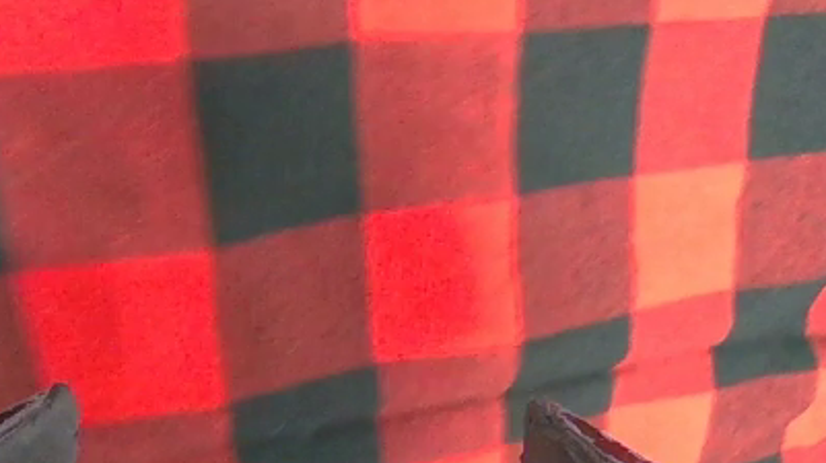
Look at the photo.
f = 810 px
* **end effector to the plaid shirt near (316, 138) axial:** 7 cm.
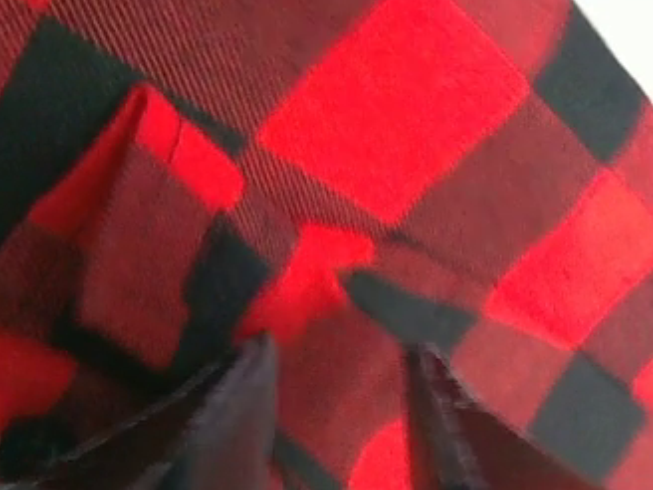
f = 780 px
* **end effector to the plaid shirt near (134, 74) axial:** 1 cm.
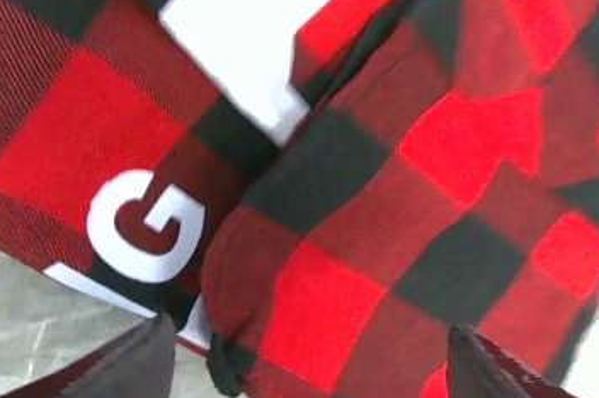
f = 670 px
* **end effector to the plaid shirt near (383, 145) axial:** 6 cm.
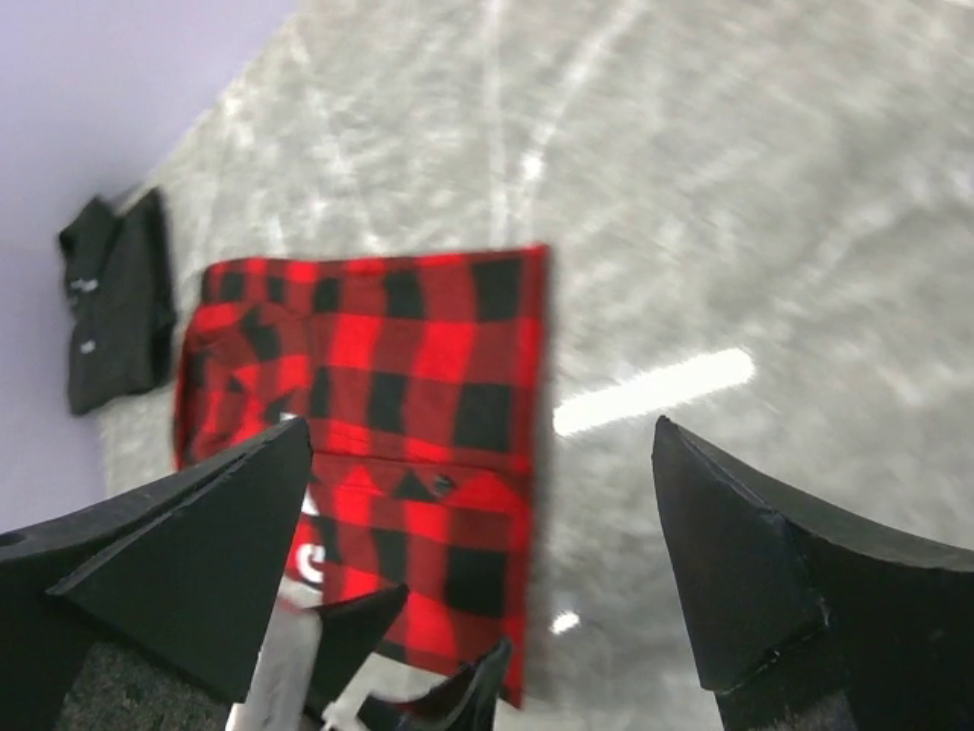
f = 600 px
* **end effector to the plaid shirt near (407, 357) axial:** 18 cm.
